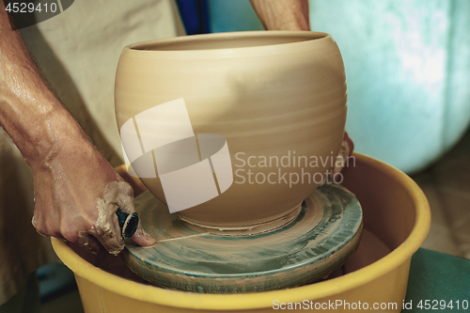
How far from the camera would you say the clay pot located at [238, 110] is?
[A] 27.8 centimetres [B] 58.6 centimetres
B
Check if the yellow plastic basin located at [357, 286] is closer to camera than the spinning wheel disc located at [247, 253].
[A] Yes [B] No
A
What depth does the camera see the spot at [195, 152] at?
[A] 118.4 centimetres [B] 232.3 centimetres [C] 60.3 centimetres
C
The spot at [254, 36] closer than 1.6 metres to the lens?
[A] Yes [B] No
A
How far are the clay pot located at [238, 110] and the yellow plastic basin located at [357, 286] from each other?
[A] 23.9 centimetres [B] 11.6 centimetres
A
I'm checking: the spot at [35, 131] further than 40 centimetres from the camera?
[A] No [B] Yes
B
